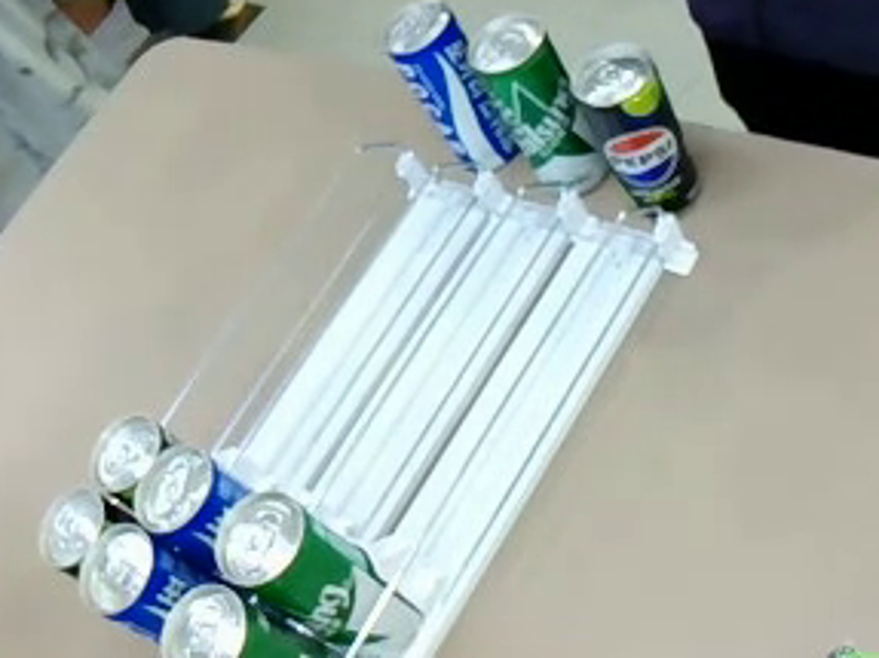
Before the grasp: does the Pepsi can at column 620, row 90 fit within a 0.03 m grip aperture?
=> No.
Measure the straight-line distance from the green can at column 274, row 549 to the Pepsi can at column 620, row 90.
=> Looks like 0.327 m.
Teleop here, how wide is the green can at column 274, row 549 so I can set the jaws?
=> Best guess: 0.048 m.
